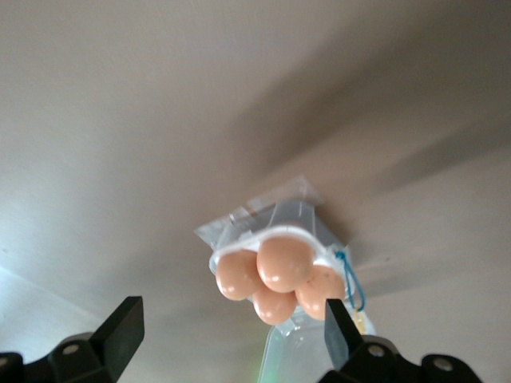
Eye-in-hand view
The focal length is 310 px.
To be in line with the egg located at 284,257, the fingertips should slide 3.1 cm right.
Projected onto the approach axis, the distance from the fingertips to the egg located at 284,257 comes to 5.7 cm.
